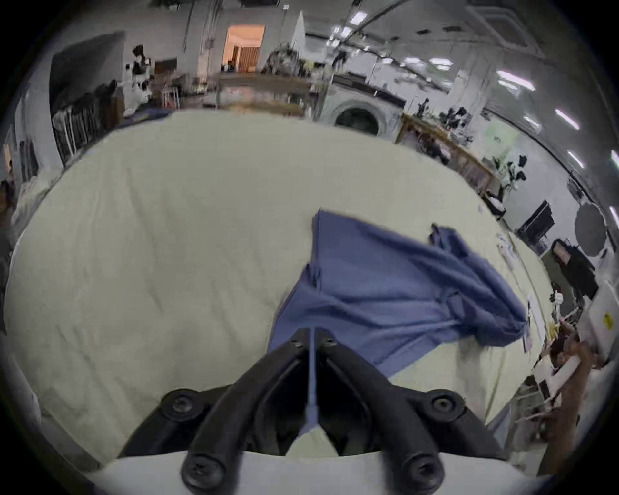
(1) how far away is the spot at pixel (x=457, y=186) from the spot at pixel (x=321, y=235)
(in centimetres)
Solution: 90.2 cm.
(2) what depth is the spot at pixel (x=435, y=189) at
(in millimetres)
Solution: 547 mm.
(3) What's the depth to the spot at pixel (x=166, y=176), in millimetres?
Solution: 280 mm.
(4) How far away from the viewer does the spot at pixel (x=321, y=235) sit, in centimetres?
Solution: 28.6 cm.
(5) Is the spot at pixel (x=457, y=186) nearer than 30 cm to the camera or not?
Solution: No.
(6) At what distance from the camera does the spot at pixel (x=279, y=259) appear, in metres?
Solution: 0.245 m.
